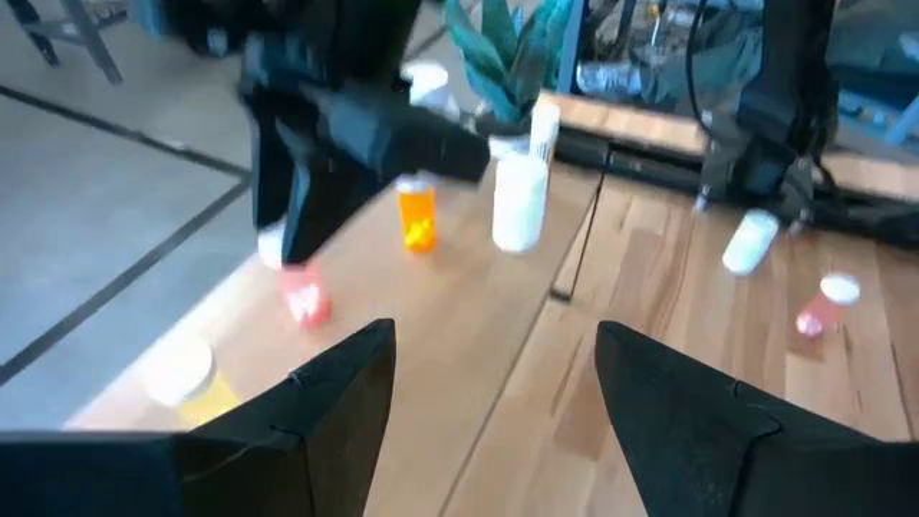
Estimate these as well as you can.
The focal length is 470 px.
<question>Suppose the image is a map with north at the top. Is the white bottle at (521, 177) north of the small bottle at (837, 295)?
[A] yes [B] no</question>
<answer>[A] yes</answer>
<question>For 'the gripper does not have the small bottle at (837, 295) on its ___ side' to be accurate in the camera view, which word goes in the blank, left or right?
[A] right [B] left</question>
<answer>[B] left</answer>
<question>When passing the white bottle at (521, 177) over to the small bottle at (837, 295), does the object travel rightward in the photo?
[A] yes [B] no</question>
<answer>[A] yes</answer>
